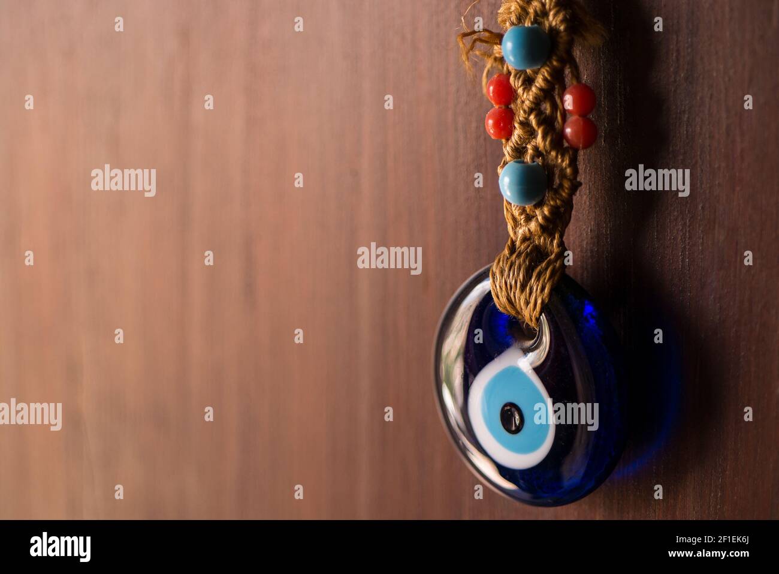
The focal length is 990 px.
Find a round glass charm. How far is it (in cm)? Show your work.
Position in the image: (532, 392)
Edge pixels: (471, 278), (583, 495)
Size in pixels = √((583 - 471)² + (495 - 278)²) = 244 px
Physical size ≈ 4.9 cm
Depth = focal length · physical size / size in pixels = 990 · 4.9 / 244 = 19.9 cm
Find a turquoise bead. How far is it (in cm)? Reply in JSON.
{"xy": [525, 47], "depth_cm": 19.1}
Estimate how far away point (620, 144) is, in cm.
20.6
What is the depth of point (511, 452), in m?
0.201
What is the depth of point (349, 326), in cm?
23.6
